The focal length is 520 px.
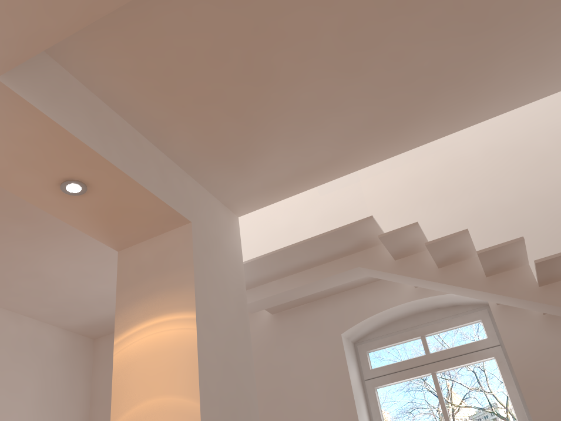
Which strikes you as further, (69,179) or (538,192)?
(538,192)

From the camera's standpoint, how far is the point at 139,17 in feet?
8.67

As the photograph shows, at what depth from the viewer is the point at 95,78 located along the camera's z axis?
9.61ft

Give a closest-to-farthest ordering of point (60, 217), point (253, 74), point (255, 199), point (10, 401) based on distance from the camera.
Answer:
1. point (253, 74)
2. point (60, 217)
3. point (255, 199)
4. point (10, 401)

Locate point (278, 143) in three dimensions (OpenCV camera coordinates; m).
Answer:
(-0.01, -0.46, 3.60)

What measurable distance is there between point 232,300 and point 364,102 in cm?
164

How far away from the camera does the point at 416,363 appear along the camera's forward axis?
184 inches

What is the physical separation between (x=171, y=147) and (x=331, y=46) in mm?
1254

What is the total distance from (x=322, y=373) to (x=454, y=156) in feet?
7.91

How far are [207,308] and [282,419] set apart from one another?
186 centimetres

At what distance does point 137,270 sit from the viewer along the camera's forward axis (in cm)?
357

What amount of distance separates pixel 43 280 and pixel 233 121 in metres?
2.62

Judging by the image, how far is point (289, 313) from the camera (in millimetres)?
5088

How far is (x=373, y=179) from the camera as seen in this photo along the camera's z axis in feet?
17.5

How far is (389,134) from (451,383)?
3762 millimetres

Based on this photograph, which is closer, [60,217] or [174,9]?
[174,9]

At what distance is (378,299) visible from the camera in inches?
187

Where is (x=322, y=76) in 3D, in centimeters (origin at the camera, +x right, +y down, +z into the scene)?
(25, -81, 313)

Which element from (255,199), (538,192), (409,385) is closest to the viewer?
(255,199)

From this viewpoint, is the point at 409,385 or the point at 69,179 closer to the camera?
the point at 69,179

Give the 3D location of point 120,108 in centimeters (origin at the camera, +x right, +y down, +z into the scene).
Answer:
(-96, -61, 314)

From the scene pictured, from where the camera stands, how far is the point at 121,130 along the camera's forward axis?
3146 millimetres

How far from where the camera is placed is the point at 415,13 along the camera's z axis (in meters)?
2.84
